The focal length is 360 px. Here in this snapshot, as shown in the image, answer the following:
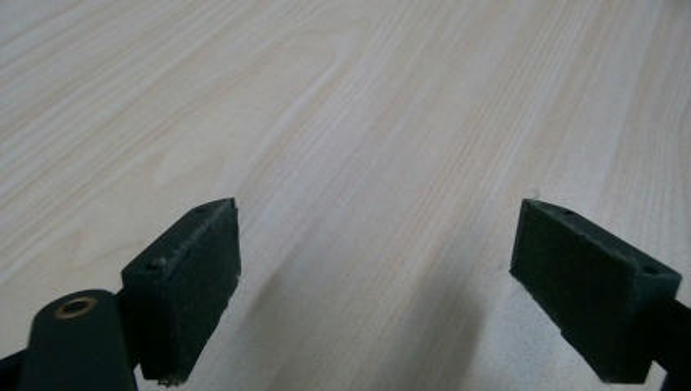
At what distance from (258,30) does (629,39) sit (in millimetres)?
184

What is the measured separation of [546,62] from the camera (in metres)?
0.166

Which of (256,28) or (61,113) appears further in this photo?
(256,28)

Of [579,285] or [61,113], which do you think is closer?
[579,285]

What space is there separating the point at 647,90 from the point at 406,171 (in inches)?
4.73

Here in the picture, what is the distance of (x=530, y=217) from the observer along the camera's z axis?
8.7cm

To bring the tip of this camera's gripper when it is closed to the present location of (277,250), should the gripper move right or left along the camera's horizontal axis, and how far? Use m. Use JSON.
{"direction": "left", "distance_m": 0.033}

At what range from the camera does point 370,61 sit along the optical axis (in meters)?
0.165

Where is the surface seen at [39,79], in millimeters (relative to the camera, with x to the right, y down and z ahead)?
(-139, -53, 160)

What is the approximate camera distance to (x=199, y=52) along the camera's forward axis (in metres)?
0.168

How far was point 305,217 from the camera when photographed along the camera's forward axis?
0.128m

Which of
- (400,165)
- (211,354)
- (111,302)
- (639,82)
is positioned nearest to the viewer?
(111,302)

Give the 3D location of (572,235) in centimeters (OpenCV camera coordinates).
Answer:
(4.8, 0.8, 7.5)

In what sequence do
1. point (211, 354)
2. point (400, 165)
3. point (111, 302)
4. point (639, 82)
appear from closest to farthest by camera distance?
1. point (111, 302)
2. point (211, 354)
3. point (400, 165)
4. point (639, 82)

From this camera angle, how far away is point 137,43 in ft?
0.563

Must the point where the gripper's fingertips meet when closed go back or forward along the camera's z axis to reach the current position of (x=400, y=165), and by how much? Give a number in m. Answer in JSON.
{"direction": "forward", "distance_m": 0.025}

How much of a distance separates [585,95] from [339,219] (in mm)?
124

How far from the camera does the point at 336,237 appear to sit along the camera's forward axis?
0.124 metres

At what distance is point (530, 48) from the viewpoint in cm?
17.0

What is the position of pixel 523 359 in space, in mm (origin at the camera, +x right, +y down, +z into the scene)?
(54, 49, 106)

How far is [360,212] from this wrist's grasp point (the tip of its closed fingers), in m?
0.016

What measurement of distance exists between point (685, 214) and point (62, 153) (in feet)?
0.784

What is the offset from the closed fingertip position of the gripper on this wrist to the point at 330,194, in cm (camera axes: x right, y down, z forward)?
(-1.5, -0.8, 1.8)

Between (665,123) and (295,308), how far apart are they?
169 mm

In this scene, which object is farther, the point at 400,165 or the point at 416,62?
the point at 416,62

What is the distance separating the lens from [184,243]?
0.231 ft

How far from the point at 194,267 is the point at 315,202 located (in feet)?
0.209
